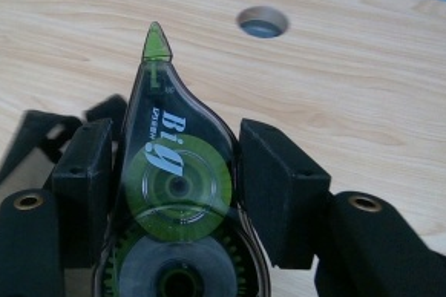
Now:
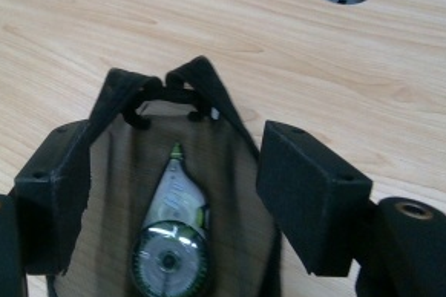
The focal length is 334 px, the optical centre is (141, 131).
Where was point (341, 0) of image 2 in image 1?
[261, 34]
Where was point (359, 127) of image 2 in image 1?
hidden
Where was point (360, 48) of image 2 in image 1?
[279, 78]
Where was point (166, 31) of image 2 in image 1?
[98, 68]
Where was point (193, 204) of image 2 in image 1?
hidden
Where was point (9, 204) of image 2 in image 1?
on the gripper
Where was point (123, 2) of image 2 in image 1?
[57, 40]
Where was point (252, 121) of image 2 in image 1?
hidden
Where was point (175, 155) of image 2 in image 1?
hidden
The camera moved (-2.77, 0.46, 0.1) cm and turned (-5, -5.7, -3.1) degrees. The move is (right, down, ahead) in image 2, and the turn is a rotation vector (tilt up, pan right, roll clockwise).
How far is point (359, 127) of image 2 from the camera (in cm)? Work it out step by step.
Match in image 1: hidden, so can't triangulate
Estimated depth ≈ 23.1 cm
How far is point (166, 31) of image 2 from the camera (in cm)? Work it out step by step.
Match in image 1: (98, 68)
Lens distortion: small
With the camera's turn undone = (98, 68) rotated by (5, 5.7, 3.1) degrees = (135, 36)
Disparity in x = 135 − 166 = -31 px
Pixels from centre = 135 − 141 = -6 px
Depth = (focal length × move right − pixels from centre × move ahead) ÷ disparity = (334 × (-2.77) − (-6) × 0.1) ÷ (-31) = (-925.18 − (-0.6)) ÷ (-31) = -924.58 ÷ (-31) = 29.8 cm
